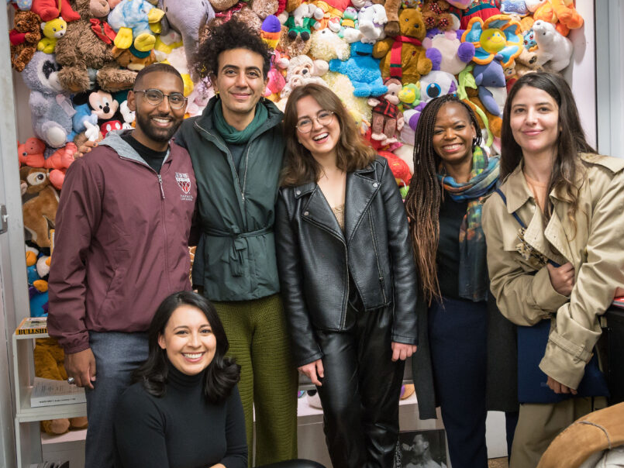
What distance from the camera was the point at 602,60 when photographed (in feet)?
11.3

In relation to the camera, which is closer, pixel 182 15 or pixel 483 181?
pixel 483 181

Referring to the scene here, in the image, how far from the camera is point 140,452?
73.3 inches

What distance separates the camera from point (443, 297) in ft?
7.54

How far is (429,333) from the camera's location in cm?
236

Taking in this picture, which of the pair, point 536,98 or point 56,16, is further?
point 56,16

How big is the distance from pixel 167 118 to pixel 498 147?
190 cm

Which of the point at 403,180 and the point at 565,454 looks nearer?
the point at 565,454

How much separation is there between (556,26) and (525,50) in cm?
23

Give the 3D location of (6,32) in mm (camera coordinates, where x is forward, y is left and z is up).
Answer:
(2821, 1257, 828)

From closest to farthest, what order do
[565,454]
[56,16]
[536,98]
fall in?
[565,454], [536,98], [56,16]

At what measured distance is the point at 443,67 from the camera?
3.36 meters

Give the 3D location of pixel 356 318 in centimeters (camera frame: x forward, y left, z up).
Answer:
(223, -15, -28)

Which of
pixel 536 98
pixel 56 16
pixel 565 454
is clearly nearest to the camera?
pixel 565 454

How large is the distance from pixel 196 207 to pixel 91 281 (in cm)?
41

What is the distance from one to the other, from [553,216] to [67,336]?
144cm

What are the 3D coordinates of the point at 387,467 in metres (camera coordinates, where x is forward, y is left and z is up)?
(2.30, -0.25, -0.78)

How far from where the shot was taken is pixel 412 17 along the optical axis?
3245 mm

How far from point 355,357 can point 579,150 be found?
938 mm

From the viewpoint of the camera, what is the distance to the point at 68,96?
116 inches

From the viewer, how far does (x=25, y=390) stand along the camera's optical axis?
96.8 inches

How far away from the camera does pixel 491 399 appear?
85.2 inches

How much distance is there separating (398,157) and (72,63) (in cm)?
153
